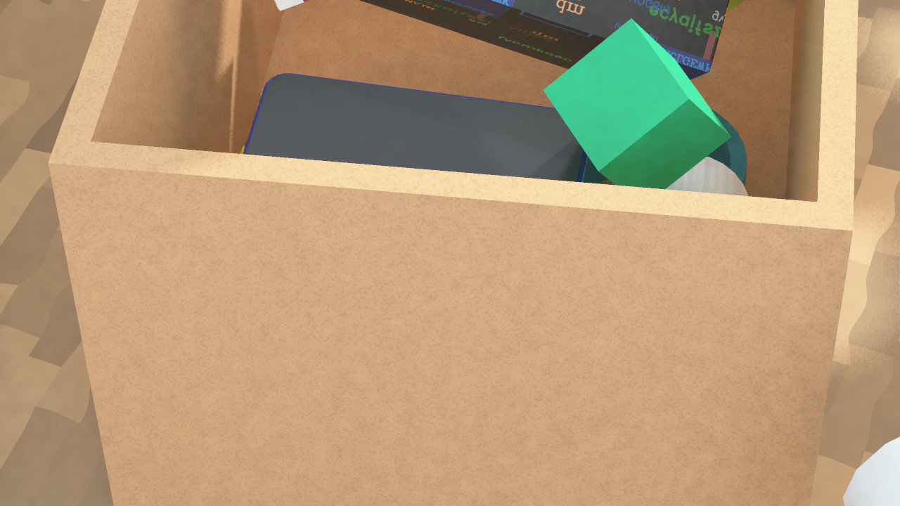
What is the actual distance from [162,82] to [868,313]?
358 millimetres

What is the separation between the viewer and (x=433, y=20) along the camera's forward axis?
3.752 ft

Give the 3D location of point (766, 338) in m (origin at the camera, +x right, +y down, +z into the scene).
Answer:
(0.121, 0.033, 0.908)

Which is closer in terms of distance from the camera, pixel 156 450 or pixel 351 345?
pixel 351 345

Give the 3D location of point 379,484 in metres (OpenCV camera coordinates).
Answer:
(-0.030, 0.098, 1.007)

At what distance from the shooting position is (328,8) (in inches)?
50.44

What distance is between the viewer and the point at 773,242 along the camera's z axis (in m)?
0.870

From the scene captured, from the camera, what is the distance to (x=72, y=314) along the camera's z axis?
1134 millimetres

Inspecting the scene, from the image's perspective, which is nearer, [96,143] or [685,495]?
[96,143]

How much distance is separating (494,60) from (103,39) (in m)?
0.352

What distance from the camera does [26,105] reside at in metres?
1.236

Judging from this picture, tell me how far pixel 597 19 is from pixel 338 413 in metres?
0.229

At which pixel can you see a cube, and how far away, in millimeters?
(636, 111), 945 millimeters

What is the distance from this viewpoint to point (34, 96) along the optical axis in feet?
4.069

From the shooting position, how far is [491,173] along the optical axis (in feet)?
3.259

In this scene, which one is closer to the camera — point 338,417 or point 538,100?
point 338,417

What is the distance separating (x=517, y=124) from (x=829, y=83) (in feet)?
0.496

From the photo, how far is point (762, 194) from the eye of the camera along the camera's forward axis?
117.9cm
